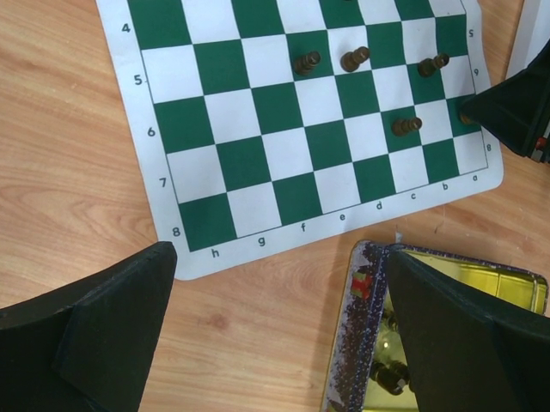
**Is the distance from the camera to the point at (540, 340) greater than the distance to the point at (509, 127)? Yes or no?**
No.

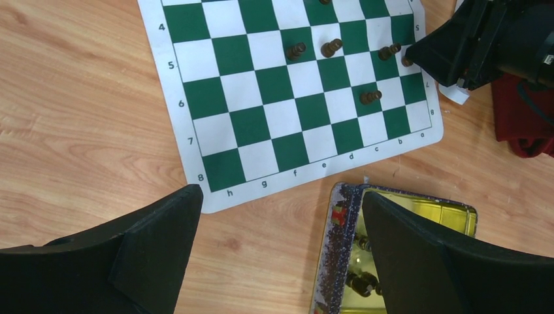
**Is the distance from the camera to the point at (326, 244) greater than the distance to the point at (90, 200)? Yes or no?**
Yes.

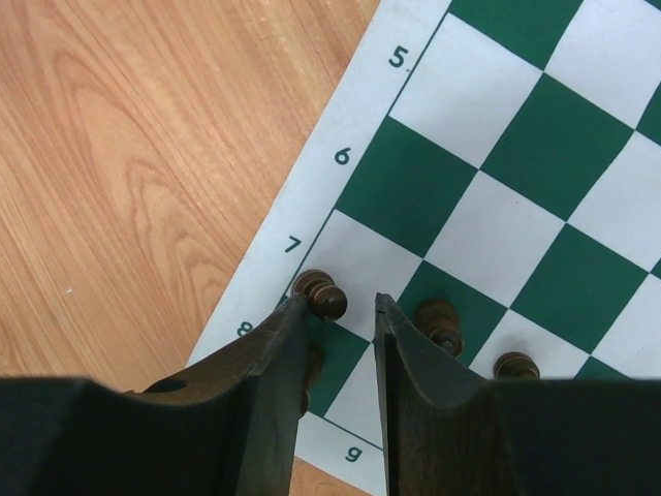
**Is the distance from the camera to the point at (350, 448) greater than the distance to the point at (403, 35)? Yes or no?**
Yes.

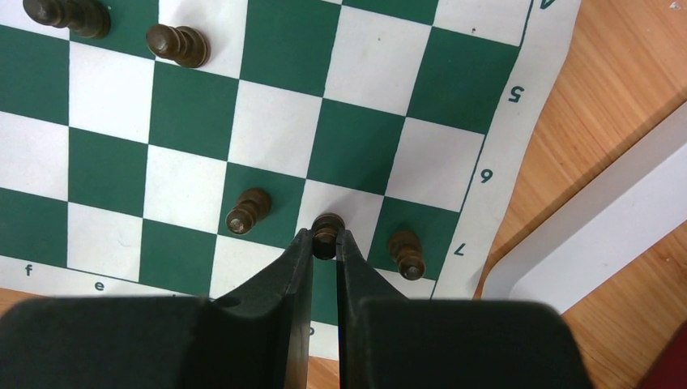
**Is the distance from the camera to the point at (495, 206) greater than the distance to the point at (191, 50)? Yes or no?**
Yes.

